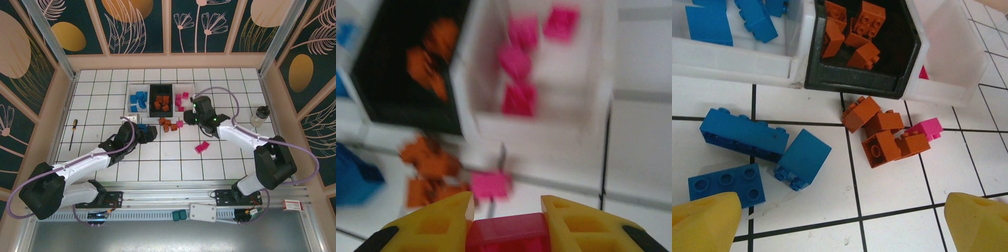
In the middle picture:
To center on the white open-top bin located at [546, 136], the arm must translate right.
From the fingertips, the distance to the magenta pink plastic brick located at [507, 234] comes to 2.8 cm.
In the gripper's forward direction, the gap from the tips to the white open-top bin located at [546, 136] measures 8.6 cm.
